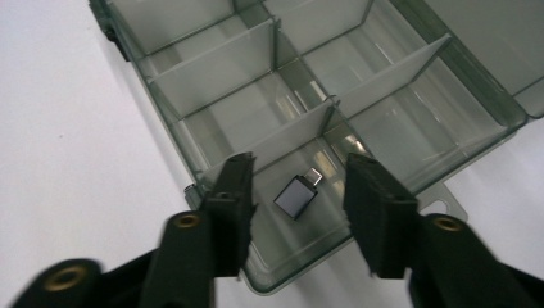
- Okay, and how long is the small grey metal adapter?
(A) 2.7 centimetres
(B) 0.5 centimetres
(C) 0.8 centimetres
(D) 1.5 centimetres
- (A)
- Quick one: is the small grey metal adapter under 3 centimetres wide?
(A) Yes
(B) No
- (A)
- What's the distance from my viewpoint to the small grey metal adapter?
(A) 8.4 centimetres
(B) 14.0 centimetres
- (B)
